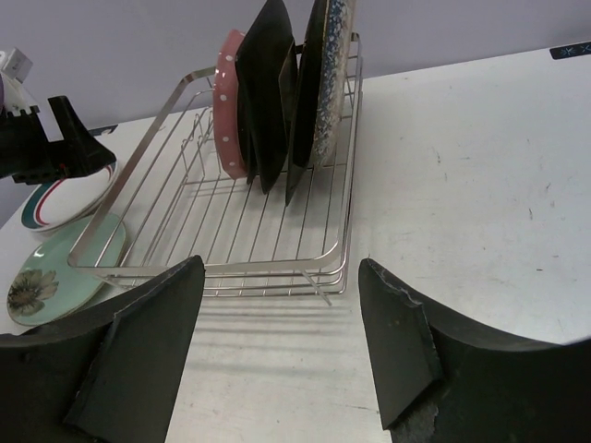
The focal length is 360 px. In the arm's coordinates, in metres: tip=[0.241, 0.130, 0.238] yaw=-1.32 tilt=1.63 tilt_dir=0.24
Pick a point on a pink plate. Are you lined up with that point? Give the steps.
Pink plate: at (226, 80)
Going straight down, the gripper lands at: (374, 416)
Offset right in the image: about -0.094 m
Offset up in the image: about 0.310 m
Image right, in the arm's axes = (cos(yaw), sin(yaw)) = (cos(-1.32), sin(-1.32)) = (0.248, -0.969)
Image up, in the arm's axes = (-sin(yaw), cos(yaw)) = (0.969, 0.248)
Move = offset right * image right + offset up * image up = -0.094 * (0.248, -0.969) + 0.310 * (0.969, 0.248) = (0.277, 0.168) m
Goal = tip + move = (0.241, 0.130) + (0.277, 0.168) = (0.518, 0.298) m
Length of the move = sqrt(0.277^2 + 0.168^2) = 0.324 m
Lined up (within 0.02 m)? 0.324 >= 0.02, so no
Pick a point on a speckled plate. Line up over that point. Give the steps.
Speckled plate: at (339, 23)
Going straight down, the gripper lands at: (374, 416)
Offset right in the image: about 0.043 m, after correcting for the viewing angle (in raw pixels, the point is left of the landing spot)
Offset up in the image: about 0.241 m
Image right, in the arm's axes = (cos(yaw), sin(yaw)) = (cos(-1.32), sin(-1.32)) = (0.248, -0.969)
Image up, in the arm's axes = (-sin(yaw), cos(yaw)) = (0.969, 0.248)
Move = offset right * image right + offset up * image up = 0.043 * (0.248, -0.969) + 0.241 * (0.969, 0.248) = (0.244, 0.018) m
Goal = tip + move = (0.241, 0.130) + (0.244, 0.018) = (0.485, 0.148) m
Length of the move = sqrt(0.244^2 + 0.018^2) = 0.245 m
Already lined up (within 0.02 m)? 0.245 >= 0.02, so no
